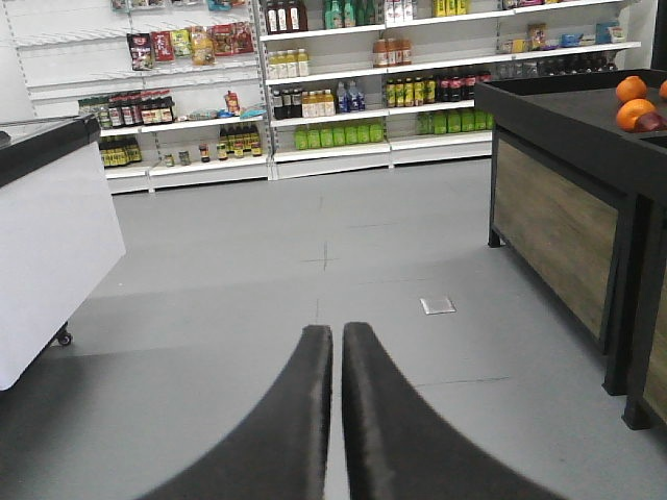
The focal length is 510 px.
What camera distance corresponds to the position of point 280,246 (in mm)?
2748

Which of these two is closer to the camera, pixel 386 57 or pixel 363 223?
pixel 363 223

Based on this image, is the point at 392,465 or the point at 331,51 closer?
the point at 392,465

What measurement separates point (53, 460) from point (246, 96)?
126.96 inches

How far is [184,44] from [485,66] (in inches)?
91.40

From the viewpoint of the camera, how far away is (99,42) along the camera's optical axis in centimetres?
401.4

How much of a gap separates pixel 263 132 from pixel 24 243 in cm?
297.3

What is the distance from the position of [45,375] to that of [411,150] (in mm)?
2900

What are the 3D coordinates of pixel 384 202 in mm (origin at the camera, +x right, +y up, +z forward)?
(338, 197, 3260)

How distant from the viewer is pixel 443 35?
4037mm

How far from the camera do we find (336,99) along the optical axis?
13.371ft

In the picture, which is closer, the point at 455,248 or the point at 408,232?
the point at 455,248

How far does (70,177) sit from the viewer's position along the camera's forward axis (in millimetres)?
1597

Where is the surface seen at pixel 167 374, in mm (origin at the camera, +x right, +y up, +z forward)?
(-554, -480, 1767)

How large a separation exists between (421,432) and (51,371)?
6.873 feet

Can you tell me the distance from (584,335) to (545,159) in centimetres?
60.4

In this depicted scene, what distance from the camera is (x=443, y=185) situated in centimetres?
346.4

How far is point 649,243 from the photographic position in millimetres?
1165

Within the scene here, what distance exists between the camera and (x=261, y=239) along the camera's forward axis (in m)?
2.869

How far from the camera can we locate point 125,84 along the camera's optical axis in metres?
4.112

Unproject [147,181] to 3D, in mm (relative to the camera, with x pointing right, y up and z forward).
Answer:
(-1398, 397, 3967)

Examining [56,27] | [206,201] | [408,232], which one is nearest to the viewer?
[408,232]

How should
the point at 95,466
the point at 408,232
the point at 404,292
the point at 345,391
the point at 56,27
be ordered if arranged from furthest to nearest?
1. the point at 56,27
2. the point at 408,232
3. the point at 404,292
4. the point at 95,466
5. the point at 345,391
